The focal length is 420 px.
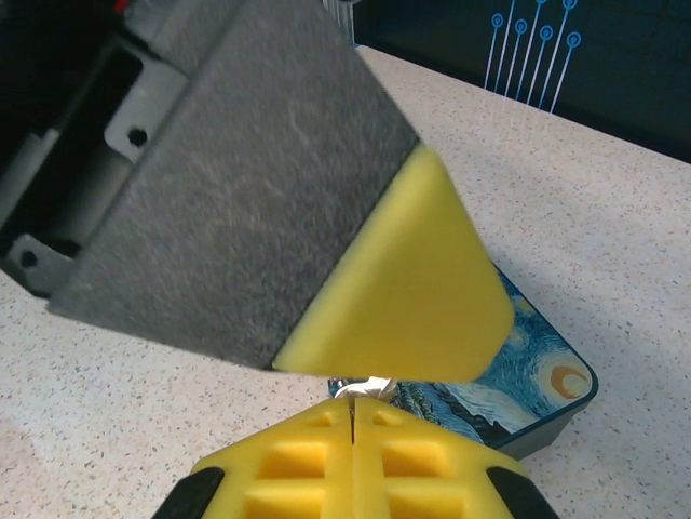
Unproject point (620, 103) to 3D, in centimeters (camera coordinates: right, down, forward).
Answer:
(33.7, -19.8, 51.6)

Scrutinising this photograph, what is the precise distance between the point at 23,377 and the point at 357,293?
414 mm

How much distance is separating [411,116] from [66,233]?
570 millimetres

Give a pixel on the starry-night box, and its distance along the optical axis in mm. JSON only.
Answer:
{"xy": [536, 377], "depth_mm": 238}

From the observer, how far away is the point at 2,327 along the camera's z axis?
0.391 m

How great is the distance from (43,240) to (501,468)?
81 millimetres

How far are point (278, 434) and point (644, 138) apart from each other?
2.007ft

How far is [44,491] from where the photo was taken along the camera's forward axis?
28.9cm

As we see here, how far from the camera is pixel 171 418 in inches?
12.51

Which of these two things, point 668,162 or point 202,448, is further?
point 668,162

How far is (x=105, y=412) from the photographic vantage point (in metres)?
0.325

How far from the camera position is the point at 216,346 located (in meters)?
0.057

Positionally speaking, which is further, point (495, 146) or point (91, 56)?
point (495, 146)

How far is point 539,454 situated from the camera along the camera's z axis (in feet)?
0.921

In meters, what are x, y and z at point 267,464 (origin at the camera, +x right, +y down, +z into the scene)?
(-0.013, 0.033, 0.069)

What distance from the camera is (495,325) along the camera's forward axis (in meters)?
0.073

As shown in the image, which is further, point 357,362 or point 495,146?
point 495,146

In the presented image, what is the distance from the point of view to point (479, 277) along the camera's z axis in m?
0.065
